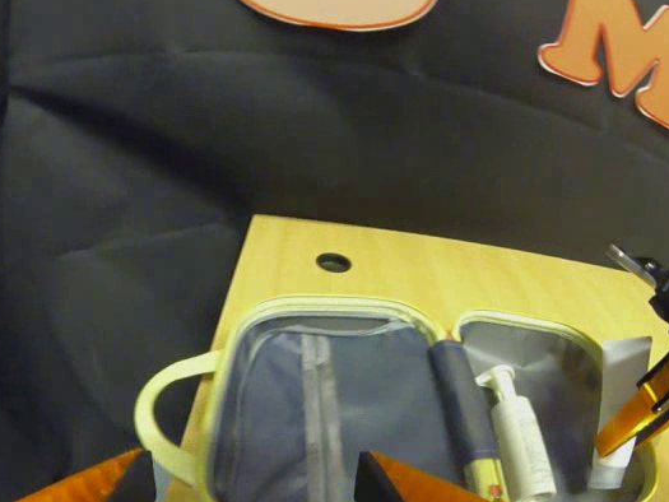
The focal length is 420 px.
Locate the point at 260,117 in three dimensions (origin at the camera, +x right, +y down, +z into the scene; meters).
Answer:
(-0.107, -0.240, 0.605)

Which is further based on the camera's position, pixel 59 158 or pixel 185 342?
pixel 185 342

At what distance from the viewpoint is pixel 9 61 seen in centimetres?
43.4

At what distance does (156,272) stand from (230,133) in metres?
0.32

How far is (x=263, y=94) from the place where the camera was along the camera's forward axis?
576mm

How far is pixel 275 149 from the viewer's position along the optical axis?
0.65 metres

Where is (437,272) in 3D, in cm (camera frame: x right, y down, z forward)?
(18.5, 3.9, 71.1)

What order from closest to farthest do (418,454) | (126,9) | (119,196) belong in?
(418,454) < (126,9) < (119,196)

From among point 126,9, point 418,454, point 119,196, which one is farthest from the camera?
point 119,196

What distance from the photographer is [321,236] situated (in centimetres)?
74.1

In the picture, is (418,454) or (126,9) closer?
(418,454)

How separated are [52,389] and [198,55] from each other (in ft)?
2.50

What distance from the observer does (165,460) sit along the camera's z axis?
0.25 meters

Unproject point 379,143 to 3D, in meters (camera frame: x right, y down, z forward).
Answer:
(0.077, -0.199, 0.643)

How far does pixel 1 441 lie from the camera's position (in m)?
0.48

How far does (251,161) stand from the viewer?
66.2 centimetres

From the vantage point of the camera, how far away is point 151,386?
1.024 ft

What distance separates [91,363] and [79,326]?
102mm

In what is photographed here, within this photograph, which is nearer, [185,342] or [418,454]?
[418,454]

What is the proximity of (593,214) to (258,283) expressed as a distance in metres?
0.68

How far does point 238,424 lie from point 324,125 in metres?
0.51

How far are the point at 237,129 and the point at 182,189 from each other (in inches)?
6.52

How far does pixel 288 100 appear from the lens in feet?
1.92
